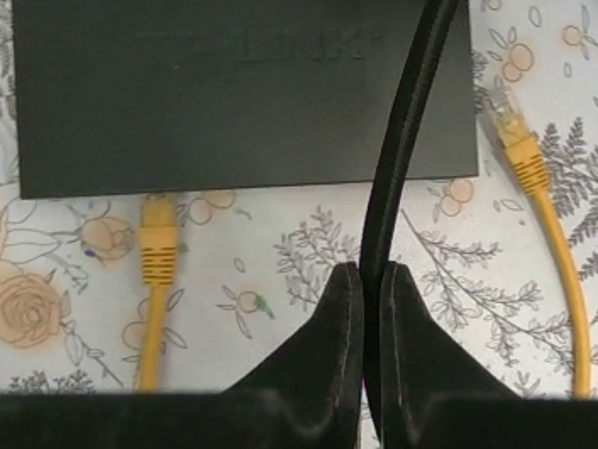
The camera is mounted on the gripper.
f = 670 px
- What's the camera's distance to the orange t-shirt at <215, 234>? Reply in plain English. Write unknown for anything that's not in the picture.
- unknown
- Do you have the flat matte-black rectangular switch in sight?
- yes
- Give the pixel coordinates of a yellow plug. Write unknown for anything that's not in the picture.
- <158, 244>
